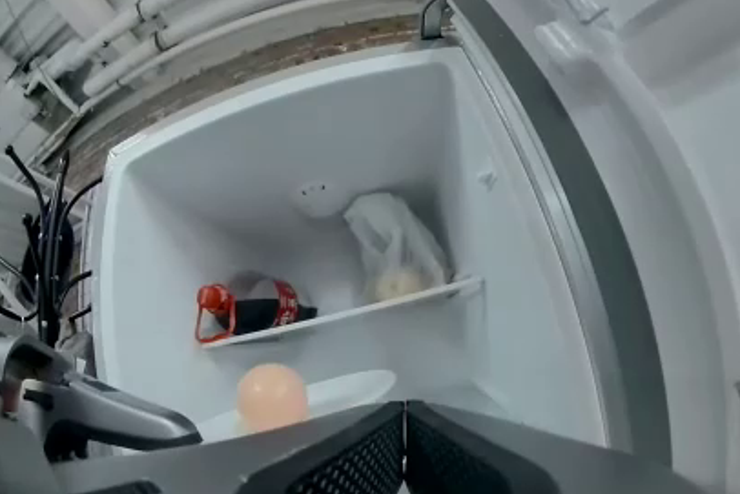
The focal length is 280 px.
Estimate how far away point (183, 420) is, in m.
0.11
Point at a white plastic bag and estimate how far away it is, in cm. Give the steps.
Position in the image: (401, 256)
Edges: (382, 193), (413, 293)
Apparent size = √((413 - 382)² + (293 - 193)²) = 105 px
Physical size ≈ 17.6 cm
Distance = focal length · physical size / apparent size = 280 · 17.6 / 105 = 46.9 cm
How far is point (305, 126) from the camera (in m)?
0.30
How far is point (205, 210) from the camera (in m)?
0.38
